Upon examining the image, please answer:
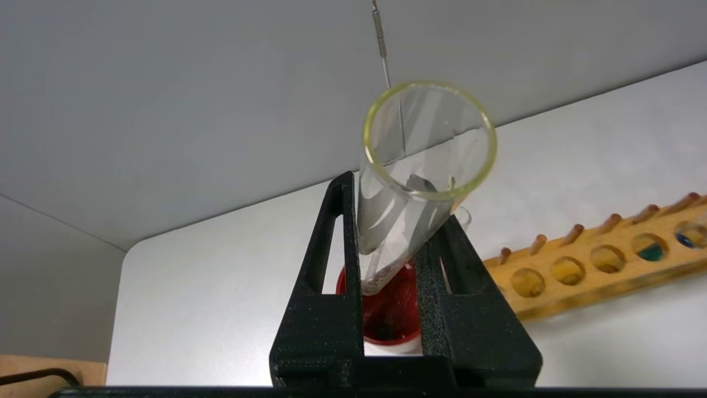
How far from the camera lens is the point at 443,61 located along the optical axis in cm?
33.6

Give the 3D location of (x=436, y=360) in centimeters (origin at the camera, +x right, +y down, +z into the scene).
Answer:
(1.6, 3.0, 6.4)

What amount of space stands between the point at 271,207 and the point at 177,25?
0.245 meters

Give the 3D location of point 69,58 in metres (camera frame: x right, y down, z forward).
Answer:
(-0.208, -0.102, 0.261)

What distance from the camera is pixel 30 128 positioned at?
304 millimetres

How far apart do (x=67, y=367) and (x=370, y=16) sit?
1667 mm

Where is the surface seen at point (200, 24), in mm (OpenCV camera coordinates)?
(-110, -126, 260)

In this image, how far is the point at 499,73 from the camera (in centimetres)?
36.3

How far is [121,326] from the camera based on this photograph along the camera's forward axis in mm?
427

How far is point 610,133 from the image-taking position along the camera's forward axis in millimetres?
395

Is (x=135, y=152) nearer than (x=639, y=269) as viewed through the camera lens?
No

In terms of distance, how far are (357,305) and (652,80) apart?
0.511m

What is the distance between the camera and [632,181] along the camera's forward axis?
364mm

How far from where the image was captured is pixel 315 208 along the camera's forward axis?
0.441 meters

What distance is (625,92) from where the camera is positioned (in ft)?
1.360

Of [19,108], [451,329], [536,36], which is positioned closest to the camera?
[451,329]

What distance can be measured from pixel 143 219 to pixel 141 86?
21.5 cm

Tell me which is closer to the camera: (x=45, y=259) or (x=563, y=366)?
(x=563, y=366)

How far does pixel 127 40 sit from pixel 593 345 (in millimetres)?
450

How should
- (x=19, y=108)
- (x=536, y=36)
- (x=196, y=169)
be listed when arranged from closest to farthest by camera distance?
(x=19, y=108)
(x=536, y=36)
(x=196, y=169)

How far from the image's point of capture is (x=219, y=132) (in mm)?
353

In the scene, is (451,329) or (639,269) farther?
(639,269)

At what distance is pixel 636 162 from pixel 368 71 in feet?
0.985
